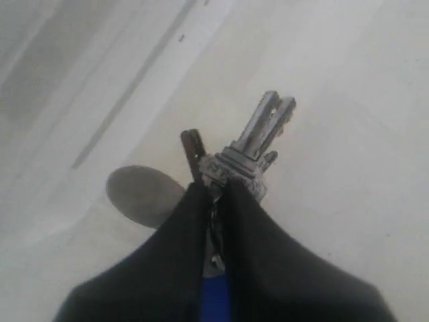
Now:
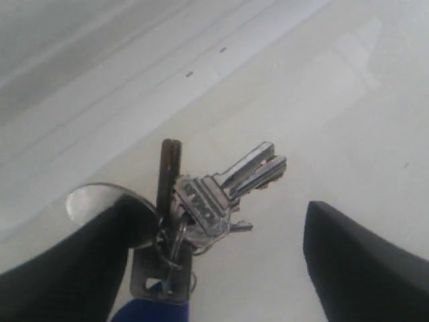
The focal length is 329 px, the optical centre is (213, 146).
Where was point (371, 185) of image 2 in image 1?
[393, 119]
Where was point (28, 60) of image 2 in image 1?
[44, 107]
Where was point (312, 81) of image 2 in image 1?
[303, 37]
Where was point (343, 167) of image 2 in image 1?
[359, 110]
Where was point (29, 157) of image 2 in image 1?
[71, 190]
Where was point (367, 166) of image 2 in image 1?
[384, 102]
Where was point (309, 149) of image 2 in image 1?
[319, 104]
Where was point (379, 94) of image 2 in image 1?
[375, 27]
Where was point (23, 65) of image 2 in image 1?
[41, 112]
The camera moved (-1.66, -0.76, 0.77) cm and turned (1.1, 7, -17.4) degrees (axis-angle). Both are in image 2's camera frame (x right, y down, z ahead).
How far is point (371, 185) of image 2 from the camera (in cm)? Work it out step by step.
In image 1: (393, 119)
Lens distortion: small
Without the rotation = (393, 119) rotated by (-1.1, -7, 17.4) degrees = (343, 173)
Disparity in x = 343 − 371 = -28 px
Pixels from centre = 343 − 213 = 130 px
Depth = (focal length × move right − pixels from centre × move ahead) ÷ disparity = (329 × (-1.66) − 130 × 0.77) ÷ (-28) = (-546.14 − 100.1) ÷ (-28) = -646.24 ÷ (-28) = 23.1 cm
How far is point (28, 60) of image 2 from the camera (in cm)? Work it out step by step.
In image 1: (44, 107)
Lens distortion: small
Without the rotation = (44, 107) rotated by (-1.1, -7, 17.4) degrees = (11, 52)
Disparity in x = 11 − 28 = -17 px
Pixels from centre = 11 − 213 = -202 px
Depth = (focal length × move right − pixels from centre × move ahead) ÷ disparity = (329 × (-1.66) − (-202) × 0.77) ÷ (-17) = (-546.14 − (-155.54)) ÷ (-17) = -390.6 ÷ (-17) = 23.0 cm
